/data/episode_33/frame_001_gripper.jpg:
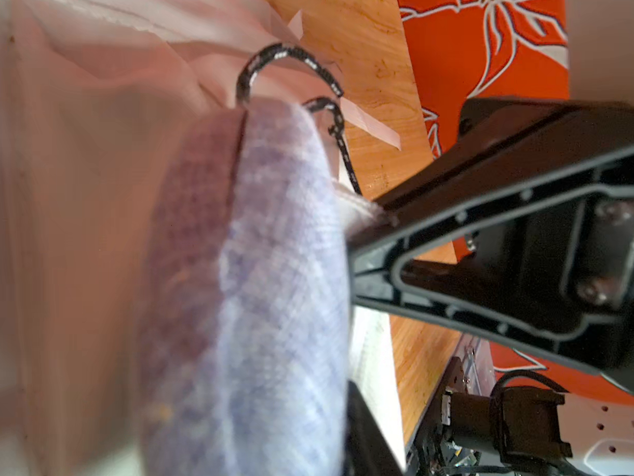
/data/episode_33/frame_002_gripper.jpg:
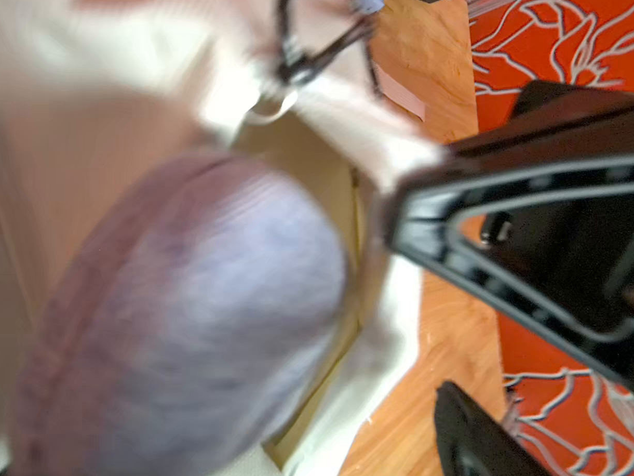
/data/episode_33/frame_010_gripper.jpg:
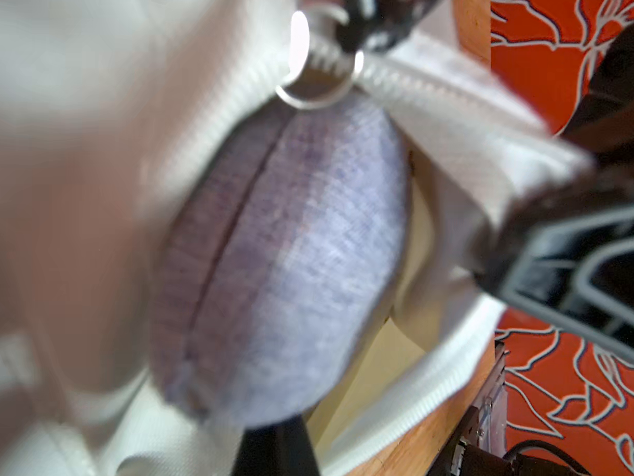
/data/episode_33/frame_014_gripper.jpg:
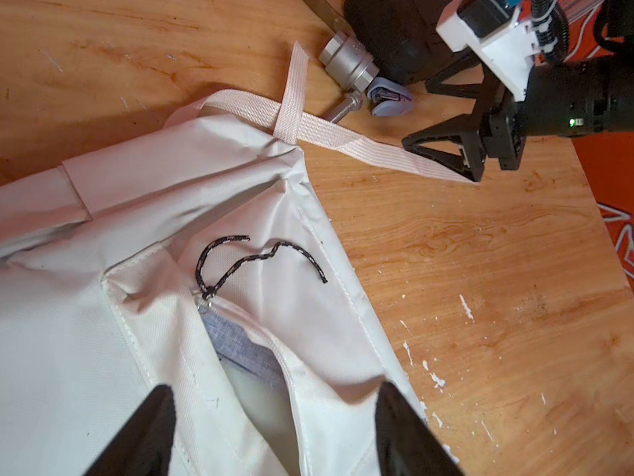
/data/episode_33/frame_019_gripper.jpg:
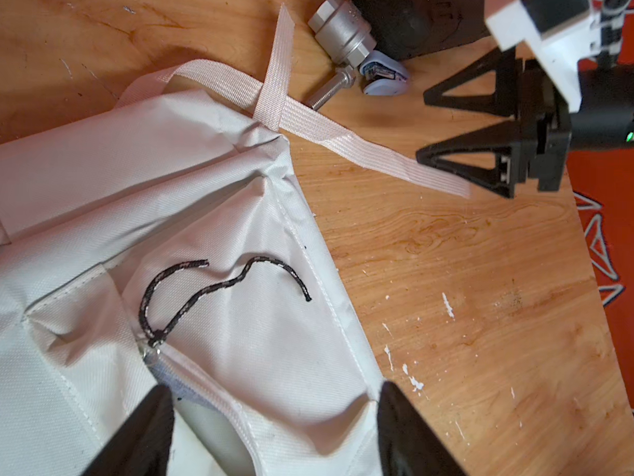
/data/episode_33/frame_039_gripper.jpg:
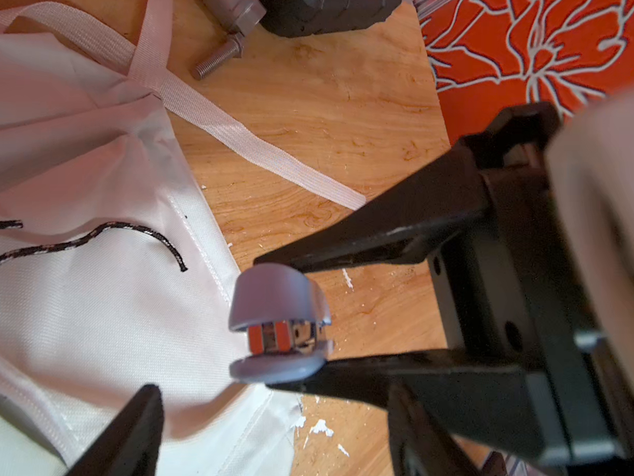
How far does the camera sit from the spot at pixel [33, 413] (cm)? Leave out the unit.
12.1
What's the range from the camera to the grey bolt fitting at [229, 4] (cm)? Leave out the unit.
29.6
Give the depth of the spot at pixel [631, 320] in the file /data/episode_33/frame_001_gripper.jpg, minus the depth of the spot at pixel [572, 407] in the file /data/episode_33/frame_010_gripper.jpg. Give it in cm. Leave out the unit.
-63.5
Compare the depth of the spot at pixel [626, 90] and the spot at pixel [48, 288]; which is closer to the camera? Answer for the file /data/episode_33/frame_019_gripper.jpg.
spot at pixel [48, 288]
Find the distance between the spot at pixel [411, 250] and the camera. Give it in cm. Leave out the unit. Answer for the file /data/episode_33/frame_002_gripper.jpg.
8.5
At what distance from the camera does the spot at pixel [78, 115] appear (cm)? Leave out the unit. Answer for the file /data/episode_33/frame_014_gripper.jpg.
26.2
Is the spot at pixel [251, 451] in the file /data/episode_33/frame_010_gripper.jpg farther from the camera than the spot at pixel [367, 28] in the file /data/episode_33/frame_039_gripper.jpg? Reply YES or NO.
NO
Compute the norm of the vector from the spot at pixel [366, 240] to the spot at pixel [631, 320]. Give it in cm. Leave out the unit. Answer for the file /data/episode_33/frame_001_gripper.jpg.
7.3
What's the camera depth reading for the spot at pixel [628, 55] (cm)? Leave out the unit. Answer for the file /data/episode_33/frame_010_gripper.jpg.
10.6
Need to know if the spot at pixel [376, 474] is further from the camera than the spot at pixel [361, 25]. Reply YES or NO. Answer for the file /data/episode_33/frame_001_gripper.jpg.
NO
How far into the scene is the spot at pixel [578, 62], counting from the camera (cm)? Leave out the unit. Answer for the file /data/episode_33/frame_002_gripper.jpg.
66.0
